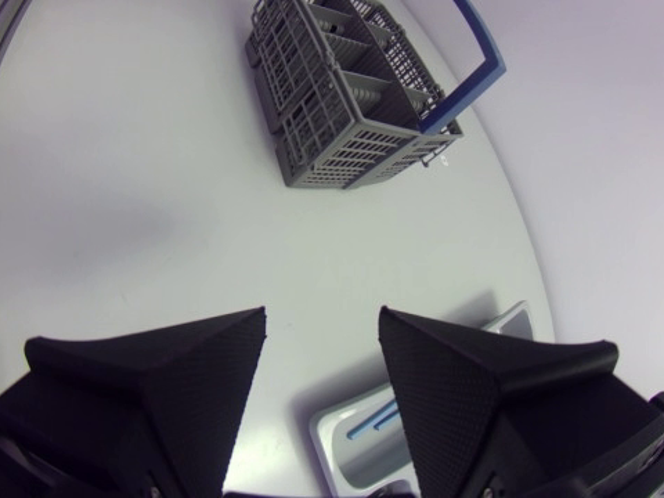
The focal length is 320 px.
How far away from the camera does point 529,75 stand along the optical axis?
0.531 meters

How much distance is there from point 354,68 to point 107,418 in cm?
32.4

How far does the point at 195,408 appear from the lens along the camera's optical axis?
0.067m

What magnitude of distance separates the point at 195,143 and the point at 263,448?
10.55 inches

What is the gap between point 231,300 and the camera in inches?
9.27

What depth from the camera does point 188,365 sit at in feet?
0.207

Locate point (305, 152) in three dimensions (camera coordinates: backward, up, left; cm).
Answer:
(-24.5, 7.7, 2.2)

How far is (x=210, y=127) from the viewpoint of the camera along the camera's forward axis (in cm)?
26.5

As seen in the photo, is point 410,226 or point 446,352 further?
point 410,226

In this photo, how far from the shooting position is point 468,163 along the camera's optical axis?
1.736ft

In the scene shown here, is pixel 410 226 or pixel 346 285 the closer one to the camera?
pixel 346 285

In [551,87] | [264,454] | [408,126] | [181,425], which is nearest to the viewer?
[181,425]

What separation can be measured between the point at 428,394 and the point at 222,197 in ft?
0.752

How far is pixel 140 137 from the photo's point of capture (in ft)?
0.736

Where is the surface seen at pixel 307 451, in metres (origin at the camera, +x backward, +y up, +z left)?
(-0.228, -0.174, 0.020)

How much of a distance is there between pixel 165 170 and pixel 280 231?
115 mm

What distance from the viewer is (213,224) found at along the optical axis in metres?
0.245

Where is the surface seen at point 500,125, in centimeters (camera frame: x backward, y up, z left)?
(-62.9, 28.8, -40.1)

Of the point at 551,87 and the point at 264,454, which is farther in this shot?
the point at 551,87

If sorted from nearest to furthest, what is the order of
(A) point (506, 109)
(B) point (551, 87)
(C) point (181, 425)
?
(C) point (181, 425) → (B) point (551, 87) → (A) point (506, 109)

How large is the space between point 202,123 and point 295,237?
0.140 m

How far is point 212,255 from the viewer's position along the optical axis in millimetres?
237

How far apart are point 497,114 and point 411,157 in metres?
0.511
